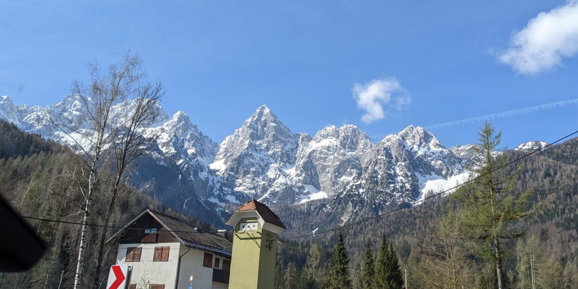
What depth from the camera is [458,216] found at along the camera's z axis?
3203 cm

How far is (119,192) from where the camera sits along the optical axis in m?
21.3

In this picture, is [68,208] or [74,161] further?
[68,208]

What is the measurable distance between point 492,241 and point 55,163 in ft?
128

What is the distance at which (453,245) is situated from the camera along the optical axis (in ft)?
108

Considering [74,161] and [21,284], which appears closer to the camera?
[74,161]

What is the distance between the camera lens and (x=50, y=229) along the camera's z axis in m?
36.9

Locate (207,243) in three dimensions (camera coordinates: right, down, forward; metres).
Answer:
(-7.62, 9.28, 40.62)

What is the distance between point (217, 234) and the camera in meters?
50.3

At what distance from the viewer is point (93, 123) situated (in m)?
20.1

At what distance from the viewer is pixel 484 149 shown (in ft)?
98.2

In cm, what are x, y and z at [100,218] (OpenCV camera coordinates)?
(-2091, 825, 4828)

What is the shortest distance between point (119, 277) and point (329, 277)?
2888 inches

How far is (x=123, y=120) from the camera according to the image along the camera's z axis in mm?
20453

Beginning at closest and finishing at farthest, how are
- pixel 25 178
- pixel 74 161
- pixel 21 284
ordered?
pixel 74 161, pixel 21 284, pixel 25 178

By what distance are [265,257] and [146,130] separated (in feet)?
47.3

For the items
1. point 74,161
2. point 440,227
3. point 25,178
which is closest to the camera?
point 74,161

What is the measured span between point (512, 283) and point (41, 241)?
90.7 m

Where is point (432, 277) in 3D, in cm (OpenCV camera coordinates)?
(1260, 1167, 3816)

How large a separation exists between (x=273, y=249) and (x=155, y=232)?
12114 millimetres

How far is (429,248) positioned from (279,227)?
13.4m

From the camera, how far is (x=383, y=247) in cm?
6562

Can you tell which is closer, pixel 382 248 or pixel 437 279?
pixel 437 279
